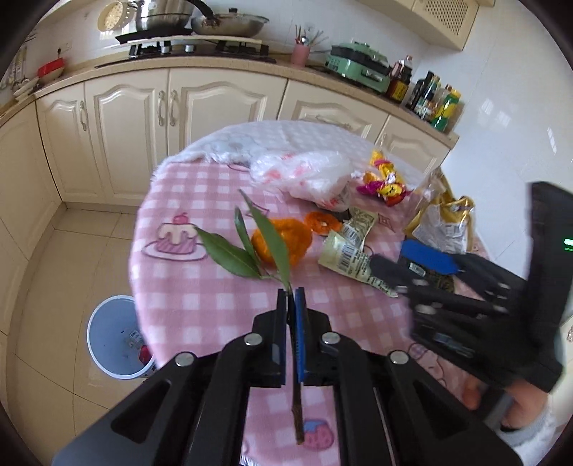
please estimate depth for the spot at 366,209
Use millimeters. About 264 mm
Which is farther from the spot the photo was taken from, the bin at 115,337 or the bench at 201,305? The bin
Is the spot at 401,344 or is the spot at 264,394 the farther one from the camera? The spot at 401,344
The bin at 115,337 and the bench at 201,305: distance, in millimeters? About 699 mm
